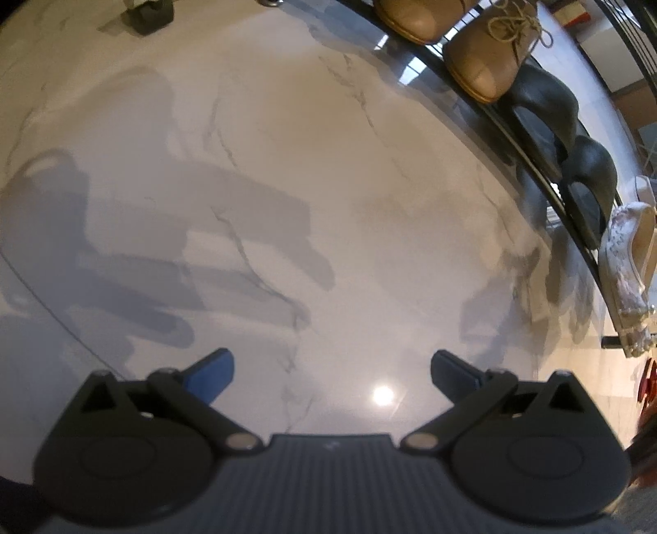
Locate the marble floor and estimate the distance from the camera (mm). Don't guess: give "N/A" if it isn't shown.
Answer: (x=287, y=185), 204 mm
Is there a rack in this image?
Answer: Yes.
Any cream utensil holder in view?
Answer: No.
